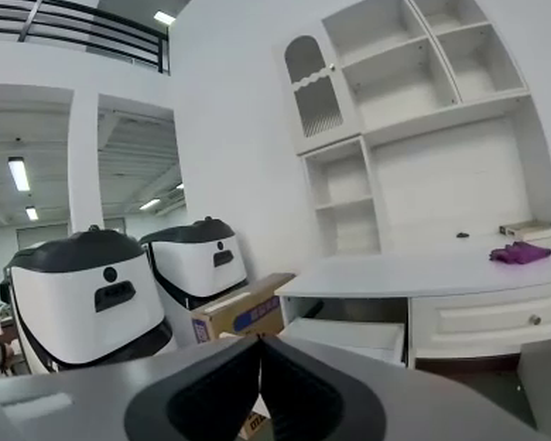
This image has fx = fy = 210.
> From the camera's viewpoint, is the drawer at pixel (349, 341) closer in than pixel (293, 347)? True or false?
False
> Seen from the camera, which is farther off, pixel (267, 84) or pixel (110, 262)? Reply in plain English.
Farther: pixel (267, 84)
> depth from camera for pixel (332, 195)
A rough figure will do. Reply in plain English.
It's roughly 44 inches from the lens.
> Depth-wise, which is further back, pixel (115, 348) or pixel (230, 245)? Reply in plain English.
That's pixel (230, 245).
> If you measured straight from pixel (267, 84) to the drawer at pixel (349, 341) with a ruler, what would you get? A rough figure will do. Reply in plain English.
About 57 inches, straight-line.
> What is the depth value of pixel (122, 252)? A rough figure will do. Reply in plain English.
The camera is 27 inches from pixel (122, 252).
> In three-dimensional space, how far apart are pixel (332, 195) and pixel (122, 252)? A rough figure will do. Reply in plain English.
About 40 inches.
